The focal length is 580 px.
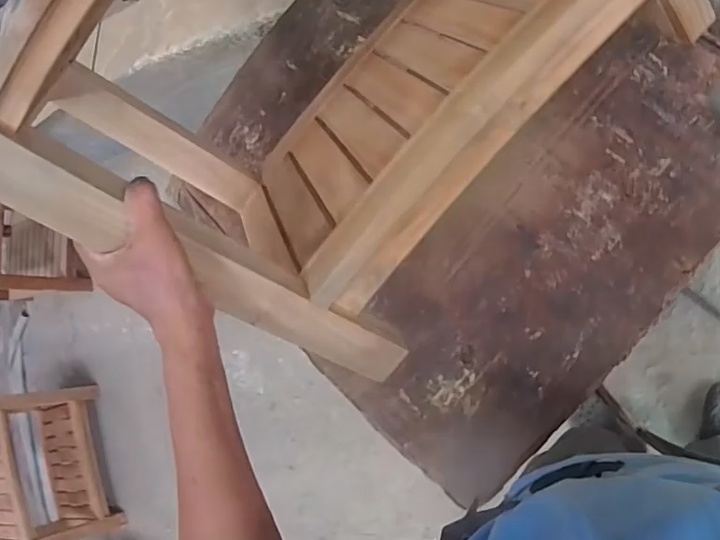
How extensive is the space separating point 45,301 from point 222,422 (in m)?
2.105

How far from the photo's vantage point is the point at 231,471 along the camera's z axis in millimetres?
367

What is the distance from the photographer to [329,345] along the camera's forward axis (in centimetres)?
51.8

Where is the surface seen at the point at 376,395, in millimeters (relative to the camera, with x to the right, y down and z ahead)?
(20, 163, 745)

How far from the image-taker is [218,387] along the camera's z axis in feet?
1.321

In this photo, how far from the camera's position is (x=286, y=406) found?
60.13 inches

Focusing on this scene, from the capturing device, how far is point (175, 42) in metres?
1.220

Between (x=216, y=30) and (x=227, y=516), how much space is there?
3.574 ft

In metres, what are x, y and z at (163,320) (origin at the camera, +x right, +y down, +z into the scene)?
(-0.140, 0.032, 0.391)

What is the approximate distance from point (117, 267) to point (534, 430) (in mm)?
502

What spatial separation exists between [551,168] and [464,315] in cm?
21.2

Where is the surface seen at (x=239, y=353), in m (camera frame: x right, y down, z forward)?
(-0.345, 0.227, 1.603)

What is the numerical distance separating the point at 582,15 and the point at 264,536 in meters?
0.467

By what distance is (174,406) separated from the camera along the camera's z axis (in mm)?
381

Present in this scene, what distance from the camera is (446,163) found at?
0.471m

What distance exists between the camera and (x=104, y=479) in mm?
1806

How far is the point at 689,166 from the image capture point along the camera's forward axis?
0.592 m
